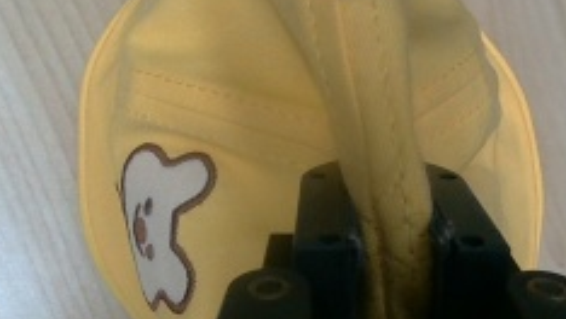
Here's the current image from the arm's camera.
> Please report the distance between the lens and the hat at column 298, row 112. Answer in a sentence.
It's roughly 11.8 cm from the lens.
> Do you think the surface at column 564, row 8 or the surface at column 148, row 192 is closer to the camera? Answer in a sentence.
The surface at column 148, row 192 is the nearer one.
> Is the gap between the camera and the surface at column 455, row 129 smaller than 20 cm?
Yes
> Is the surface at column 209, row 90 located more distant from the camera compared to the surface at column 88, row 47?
No
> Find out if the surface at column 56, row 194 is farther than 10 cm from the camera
Yes
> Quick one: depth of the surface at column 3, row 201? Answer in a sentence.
It's about 21.0 cm away.
